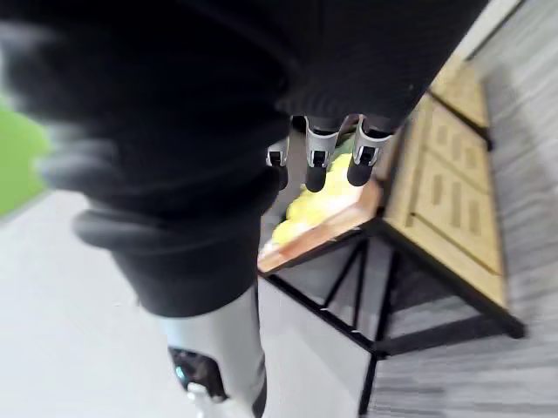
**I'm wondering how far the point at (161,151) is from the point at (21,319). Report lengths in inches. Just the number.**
39.2

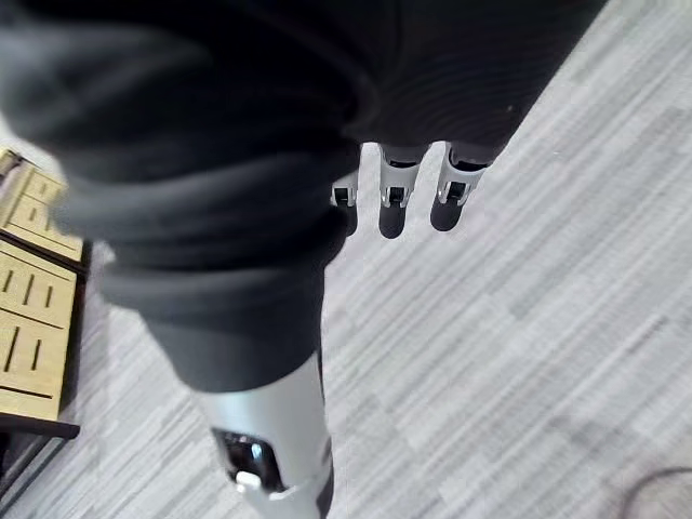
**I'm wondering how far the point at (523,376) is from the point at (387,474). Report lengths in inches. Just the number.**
11.7

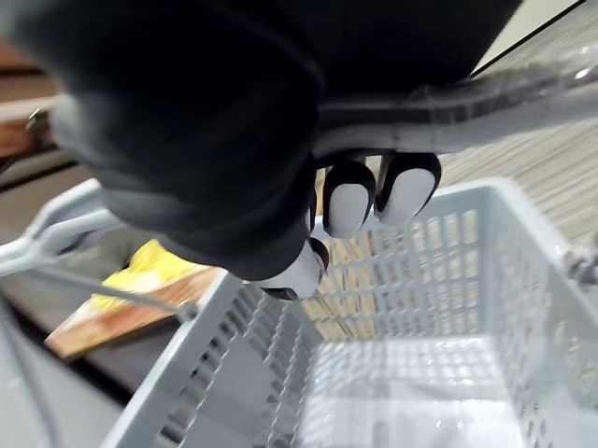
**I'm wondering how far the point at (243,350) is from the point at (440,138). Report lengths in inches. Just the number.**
10.8

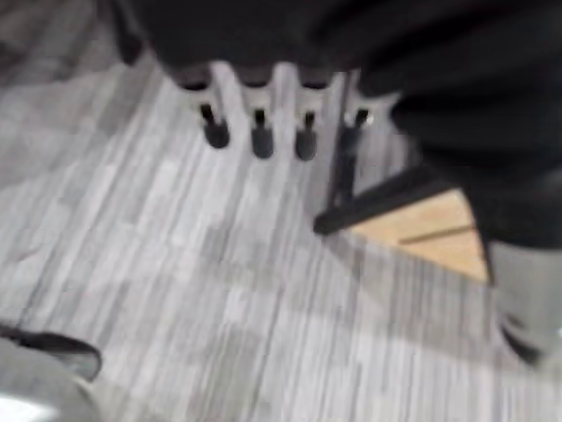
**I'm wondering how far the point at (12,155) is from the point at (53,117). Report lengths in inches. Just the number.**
4.0

